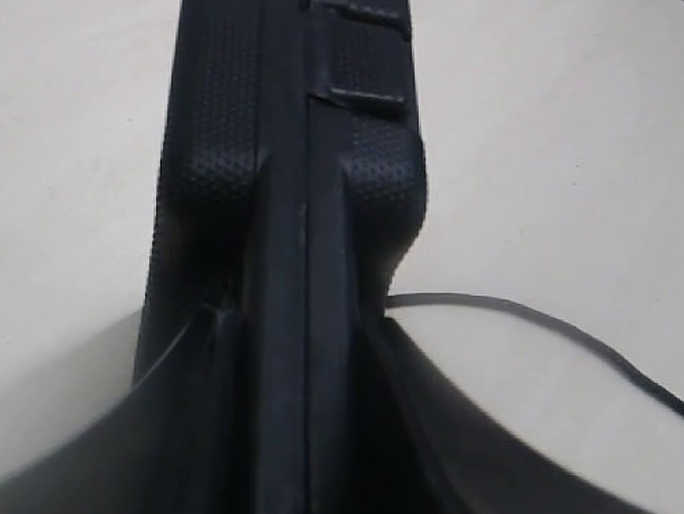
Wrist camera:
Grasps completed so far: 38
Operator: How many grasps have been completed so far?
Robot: 38 grasps.
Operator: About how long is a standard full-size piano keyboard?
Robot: A full-size piano keyboard with 88 keys is about 1.2 metres long.
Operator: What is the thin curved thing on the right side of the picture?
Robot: It is a dark cable or cord.
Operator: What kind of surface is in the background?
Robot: It is a plain, pale, off-white surface.
Operator: Not the pixel distance, the real one: how far is the spot at pixel (x=295, y=122) from the surface at (x=290, y=328), in centimetres? Just the number.
Robot: 4.2
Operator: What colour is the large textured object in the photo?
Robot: Black.
